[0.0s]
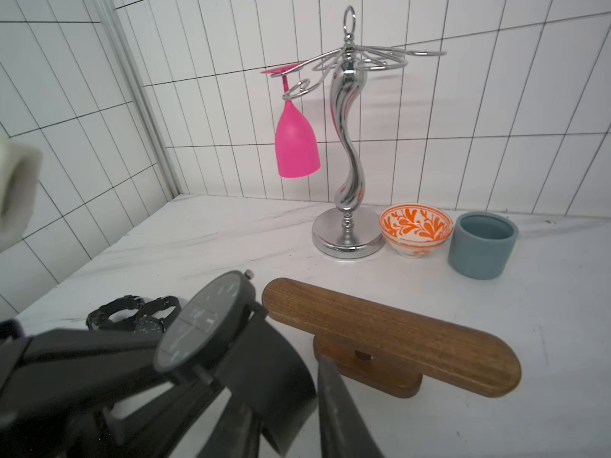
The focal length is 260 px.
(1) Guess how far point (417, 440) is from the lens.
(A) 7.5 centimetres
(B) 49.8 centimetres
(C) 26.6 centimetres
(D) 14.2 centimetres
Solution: (C) 26.6 centimetres
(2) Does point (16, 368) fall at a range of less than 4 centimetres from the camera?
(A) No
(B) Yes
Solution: (A) No
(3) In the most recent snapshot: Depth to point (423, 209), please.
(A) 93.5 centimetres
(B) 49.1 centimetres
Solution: (B) 49.1 centimetres
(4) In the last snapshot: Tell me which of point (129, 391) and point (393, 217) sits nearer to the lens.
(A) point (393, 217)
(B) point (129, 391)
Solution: (B) point (129, 391)
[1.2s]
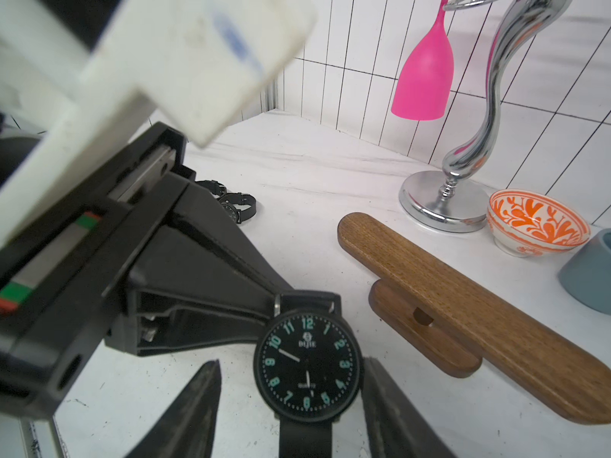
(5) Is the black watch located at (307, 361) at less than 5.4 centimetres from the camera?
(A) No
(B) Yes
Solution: (A) No
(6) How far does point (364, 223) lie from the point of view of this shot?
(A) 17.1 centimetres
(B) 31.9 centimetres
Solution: (B) 31.9 centimetres
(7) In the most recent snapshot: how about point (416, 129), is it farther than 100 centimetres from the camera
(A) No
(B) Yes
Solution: (A) No
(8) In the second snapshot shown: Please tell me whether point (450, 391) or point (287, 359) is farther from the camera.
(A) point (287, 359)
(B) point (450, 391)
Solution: (B) point (450, 391)
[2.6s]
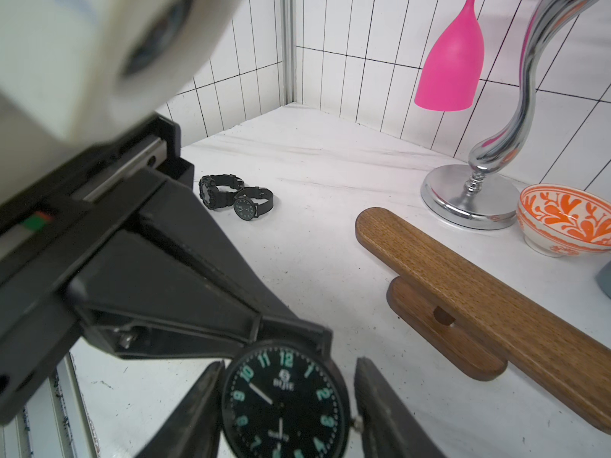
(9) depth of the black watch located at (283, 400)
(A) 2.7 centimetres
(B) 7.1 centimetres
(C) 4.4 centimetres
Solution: (B) 7.1 centimetres
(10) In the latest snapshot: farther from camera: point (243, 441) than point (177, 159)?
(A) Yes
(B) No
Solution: (B) No
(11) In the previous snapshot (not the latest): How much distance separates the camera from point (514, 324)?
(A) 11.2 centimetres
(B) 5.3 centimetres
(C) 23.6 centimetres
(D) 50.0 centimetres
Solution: (C) 23.6 centimetres
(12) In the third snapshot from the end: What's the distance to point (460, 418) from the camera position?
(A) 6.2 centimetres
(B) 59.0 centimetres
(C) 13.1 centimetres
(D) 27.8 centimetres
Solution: (D) 27.8 centimetres
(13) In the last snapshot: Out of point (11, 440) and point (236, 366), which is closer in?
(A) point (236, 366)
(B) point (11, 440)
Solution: (A) point (236, 366)
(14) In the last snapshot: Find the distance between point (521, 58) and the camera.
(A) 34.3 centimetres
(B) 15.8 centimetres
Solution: (A) 34.3 centimetres
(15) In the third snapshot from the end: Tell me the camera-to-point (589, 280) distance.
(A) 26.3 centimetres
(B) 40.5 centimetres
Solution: (B) 40.5 centimetres
